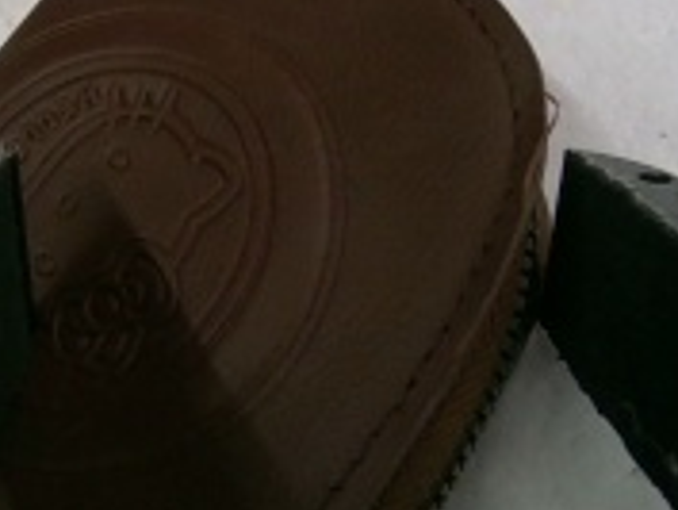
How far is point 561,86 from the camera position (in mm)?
123

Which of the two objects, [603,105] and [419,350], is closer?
[419,350]

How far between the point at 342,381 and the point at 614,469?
3.6cm

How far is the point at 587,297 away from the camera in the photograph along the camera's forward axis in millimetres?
92

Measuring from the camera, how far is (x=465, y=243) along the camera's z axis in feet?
0.30

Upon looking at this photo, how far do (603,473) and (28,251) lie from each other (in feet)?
0.25

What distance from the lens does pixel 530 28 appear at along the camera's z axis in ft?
0.42

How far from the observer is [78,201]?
0.11 meters

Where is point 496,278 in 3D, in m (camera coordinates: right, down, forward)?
(0.016, 0.002, 0.091)

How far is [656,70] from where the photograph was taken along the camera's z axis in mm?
121

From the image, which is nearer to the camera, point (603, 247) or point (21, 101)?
point (603, 247)

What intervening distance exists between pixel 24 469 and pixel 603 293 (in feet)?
0.22

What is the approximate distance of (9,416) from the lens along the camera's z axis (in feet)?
0.32

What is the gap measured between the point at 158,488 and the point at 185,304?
0.02 meters

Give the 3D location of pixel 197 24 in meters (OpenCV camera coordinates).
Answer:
(-0.020, -0.032, 0.114)

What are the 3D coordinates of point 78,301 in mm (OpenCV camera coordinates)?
(-33, 6, 102)

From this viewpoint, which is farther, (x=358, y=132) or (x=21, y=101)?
(x=21, y=101)

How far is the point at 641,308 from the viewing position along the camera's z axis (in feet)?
0.27

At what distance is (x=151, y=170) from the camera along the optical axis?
4.18 inches

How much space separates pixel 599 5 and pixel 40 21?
3.36 inches

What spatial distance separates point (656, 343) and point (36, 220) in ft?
0.25
